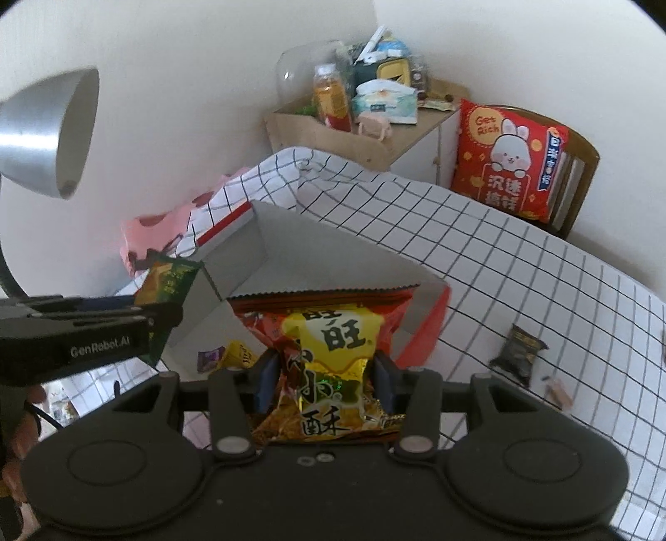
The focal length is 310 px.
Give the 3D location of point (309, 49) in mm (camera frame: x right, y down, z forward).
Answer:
(-40, -551, 576)

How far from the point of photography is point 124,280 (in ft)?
1.874

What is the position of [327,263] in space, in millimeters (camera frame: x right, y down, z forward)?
(1, -24, 373)

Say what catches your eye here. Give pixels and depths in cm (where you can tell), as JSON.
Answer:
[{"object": "checked tablecloth", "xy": [541, 291], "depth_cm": 35.3}, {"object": "silver lamp", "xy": [46, 133]}, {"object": "little wrapped sweet", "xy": [558, 391], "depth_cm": 25.8}, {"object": "cluttered wooden cabinet", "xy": [354, 137], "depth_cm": 57.6}, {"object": "dark small packet", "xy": [518, 352], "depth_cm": 28.3}, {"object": "green packet", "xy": [169, 283], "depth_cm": 21.5}]

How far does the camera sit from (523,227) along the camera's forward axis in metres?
0.435

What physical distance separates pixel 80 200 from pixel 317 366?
0.598m

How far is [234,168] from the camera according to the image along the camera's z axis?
702mm

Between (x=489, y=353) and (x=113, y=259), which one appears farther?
(x=113, y=259)

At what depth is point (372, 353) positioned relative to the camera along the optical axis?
13.1 centimetres

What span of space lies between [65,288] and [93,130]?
1.061 ft

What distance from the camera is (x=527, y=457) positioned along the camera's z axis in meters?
0.045

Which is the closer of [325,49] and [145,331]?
[145,331]

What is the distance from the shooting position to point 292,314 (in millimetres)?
144

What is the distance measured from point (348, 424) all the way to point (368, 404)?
1.2cm

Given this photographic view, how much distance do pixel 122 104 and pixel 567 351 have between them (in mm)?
818

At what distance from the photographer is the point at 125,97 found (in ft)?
1.363

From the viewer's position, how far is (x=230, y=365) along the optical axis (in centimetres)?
32.2

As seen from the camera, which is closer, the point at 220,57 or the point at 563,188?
the point at 220,57
